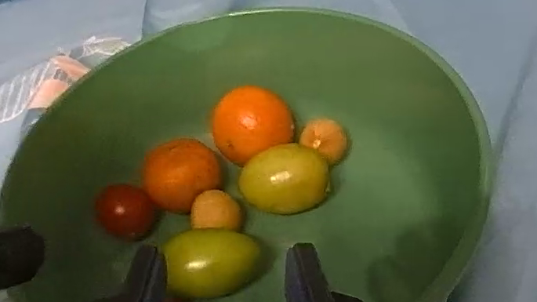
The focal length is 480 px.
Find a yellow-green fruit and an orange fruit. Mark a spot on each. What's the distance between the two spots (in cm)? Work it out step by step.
Yellow-green fruit: at (286, 177), depth ≈ 23.6 cm
Orange fruit: at (252, 121), depth ≈ 25.9 cm
Offset in the image plane ≈ 3.2 cm
Depth offset = 25.9 - 23.6 = 2.3 cm
Total distance = sqrt(offset in the image plane^2 + depth offset^2) = sqrt(3.2^2 + 2.3^2) = 3.9 cm
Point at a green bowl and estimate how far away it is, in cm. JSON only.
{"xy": [395, 234], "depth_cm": 22.1}
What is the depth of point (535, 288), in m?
0.190
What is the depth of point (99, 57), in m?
0.375
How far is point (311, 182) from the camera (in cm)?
23.4
